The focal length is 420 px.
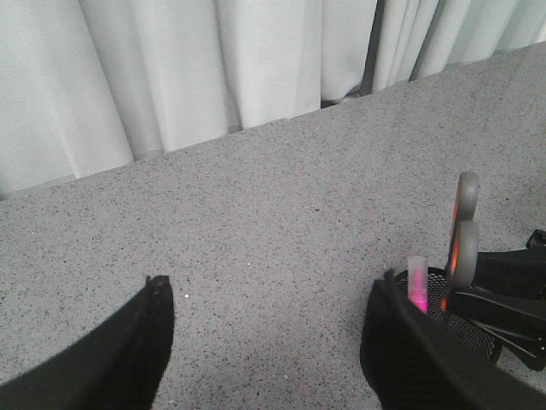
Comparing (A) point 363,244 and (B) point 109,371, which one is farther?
(A) point 363,244

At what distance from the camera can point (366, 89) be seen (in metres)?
0.708

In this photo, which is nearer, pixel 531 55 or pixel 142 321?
pixel 142 321

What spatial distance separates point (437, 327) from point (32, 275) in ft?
1.432

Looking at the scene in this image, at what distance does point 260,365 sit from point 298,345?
0.039 m

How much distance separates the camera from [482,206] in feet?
1.729

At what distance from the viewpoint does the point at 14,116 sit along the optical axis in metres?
0.430

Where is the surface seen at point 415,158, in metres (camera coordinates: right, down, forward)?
(0.193, -0.040, 0.577)

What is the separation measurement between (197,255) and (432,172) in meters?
0.327

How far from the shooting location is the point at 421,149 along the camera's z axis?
1.934 feet

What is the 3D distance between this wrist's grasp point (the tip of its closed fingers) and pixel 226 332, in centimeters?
30.4

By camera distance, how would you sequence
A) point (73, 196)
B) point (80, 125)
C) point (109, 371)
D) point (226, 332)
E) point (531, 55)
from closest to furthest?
point (109, 371) → point (226, 332) → point (80, 125) → point (73, 196) → point (531, 55)

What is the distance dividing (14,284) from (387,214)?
40.7 cm

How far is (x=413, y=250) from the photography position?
477 millimetres

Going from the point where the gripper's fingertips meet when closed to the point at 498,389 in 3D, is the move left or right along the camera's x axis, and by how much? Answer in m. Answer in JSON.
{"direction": "right", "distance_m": 0.036}

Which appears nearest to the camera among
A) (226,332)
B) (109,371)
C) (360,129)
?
(109,371)

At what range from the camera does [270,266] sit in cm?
45.0

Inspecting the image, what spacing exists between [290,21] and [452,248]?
0.333 m

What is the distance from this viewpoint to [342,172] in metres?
0.551

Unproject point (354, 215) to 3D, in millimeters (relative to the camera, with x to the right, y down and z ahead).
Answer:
(97, 33, 504)

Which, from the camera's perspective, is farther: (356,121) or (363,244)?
(356,121)

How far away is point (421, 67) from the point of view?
72.9cm

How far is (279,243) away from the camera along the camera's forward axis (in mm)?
470

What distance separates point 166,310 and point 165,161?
0.458m

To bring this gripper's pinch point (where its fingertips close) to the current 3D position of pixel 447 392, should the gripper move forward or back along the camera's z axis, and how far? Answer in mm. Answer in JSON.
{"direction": "back", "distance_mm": 48}

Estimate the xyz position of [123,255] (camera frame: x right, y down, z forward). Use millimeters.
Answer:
(-158, 71, 445)

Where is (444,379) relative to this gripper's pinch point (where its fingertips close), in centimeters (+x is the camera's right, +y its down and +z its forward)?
(2.9, -0.1, -4.6)
